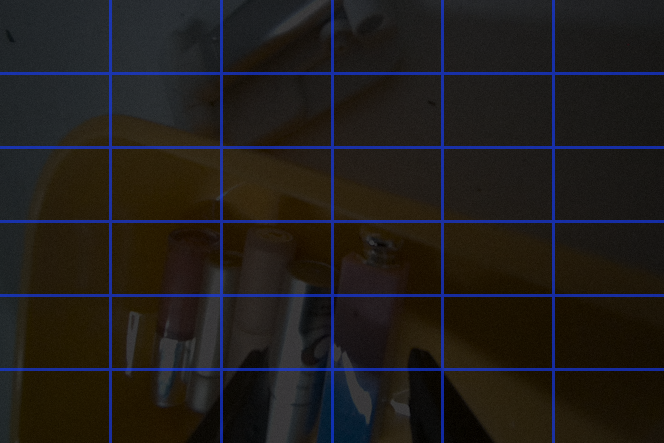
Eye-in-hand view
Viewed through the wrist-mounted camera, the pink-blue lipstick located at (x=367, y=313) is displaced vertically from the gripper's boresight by 9 mm up.
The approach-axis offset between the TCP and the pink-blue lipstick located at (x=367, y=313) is 11 mm.
